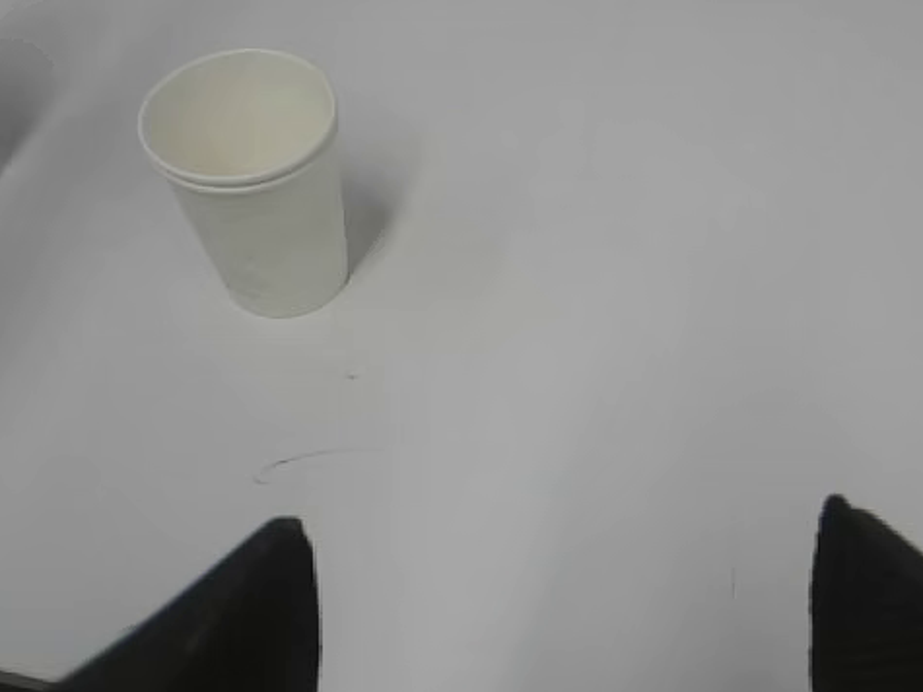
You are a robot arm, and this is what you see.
* **alignment offset from the gripper axis to the cup at column 241, row 125:** left 0.125 m, then up 0.005 m
* **the cup at column 241, row 125 along-axis offset from the fingertips:** 0.299 m
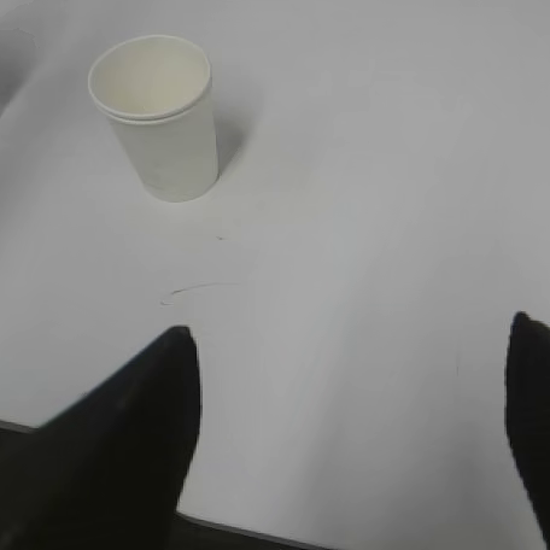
* **alignment offset from the gripper axis to the cup:** left 0.125 m, then up 0.005 m
* **the cup along-axis offset from the fingertips:** 0.299 m
